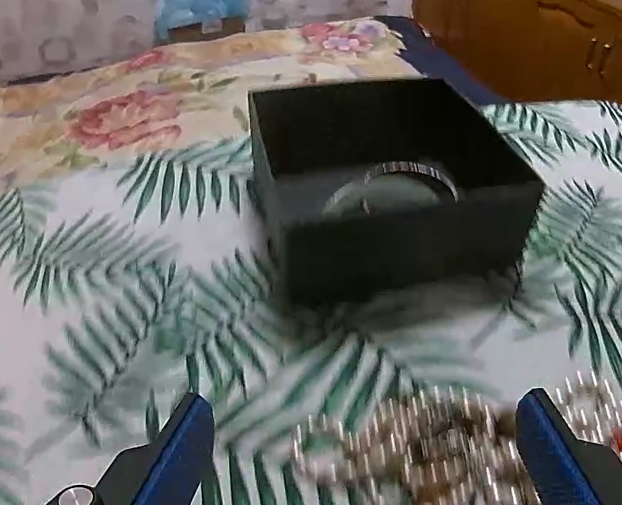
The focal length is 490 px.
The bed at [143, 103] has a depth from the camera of 108.0 centimeters.
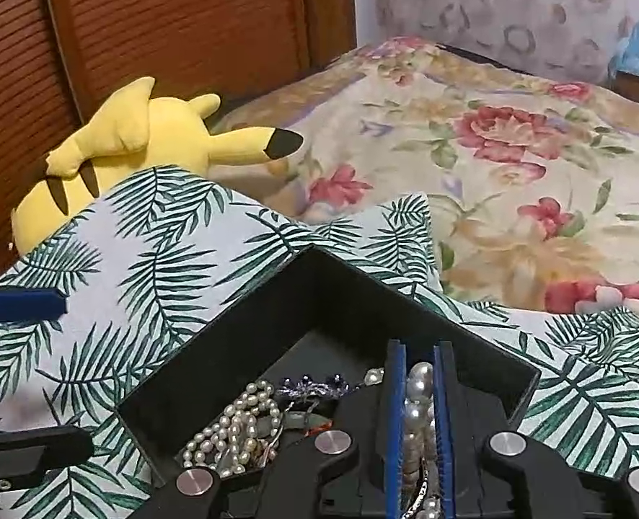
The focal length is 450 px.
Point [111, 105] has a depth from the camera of 64.8 centimeters.
